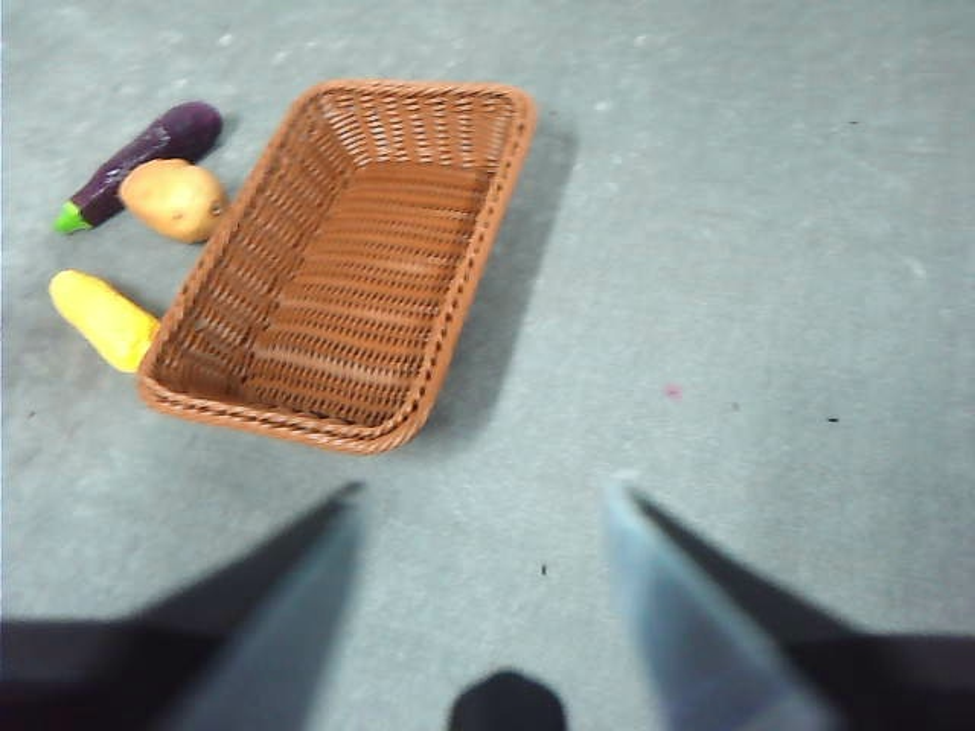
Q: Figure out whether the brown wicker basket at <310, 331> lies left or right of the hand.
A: Left
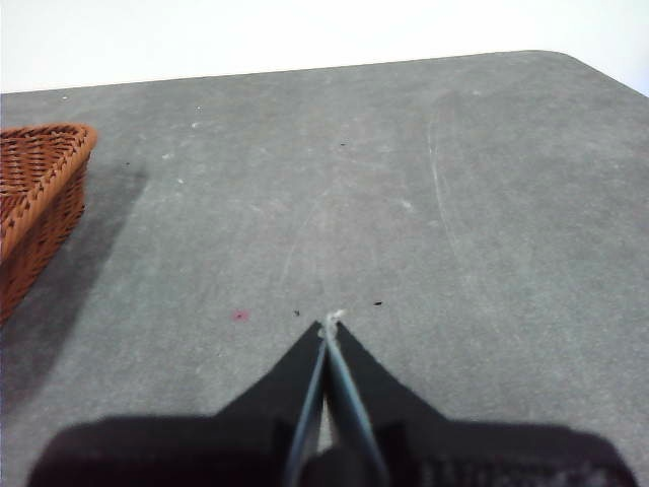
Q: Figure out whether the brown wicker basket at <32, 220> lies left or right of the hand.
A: Left
